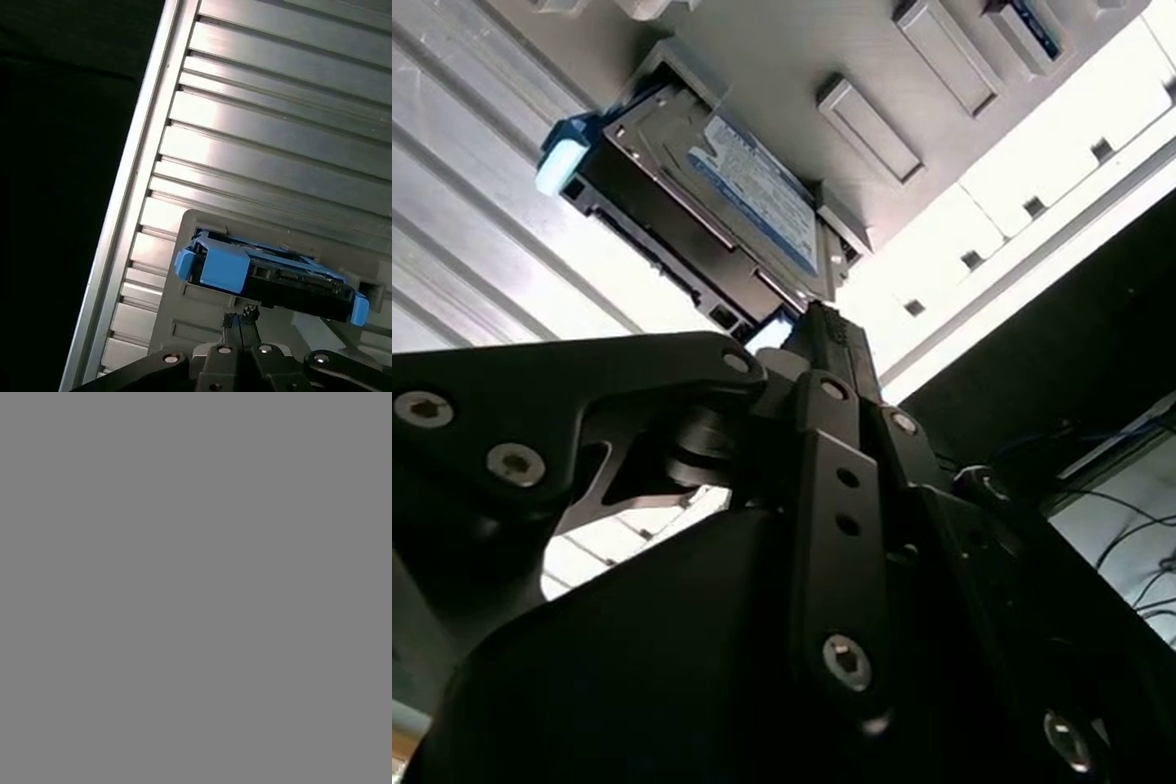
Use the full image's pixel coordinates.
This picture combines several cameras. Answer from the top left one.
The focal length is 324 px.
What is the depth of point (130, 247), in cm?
34.7
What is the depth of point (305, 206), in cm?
35.0
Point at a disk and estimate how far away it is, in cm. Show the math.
Position in the image: (271, 277)
Opposite edges: (179, 251), (368, 304)
Apparent span = √((368 − 179)² + (304 − 251)²) = 196 px
Real span ≈ 11.4 cm
Distance = focal length × real span / apparent span = 324 × 11.4 / 196 = 18.8 cm
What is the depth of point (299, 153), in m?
0.35
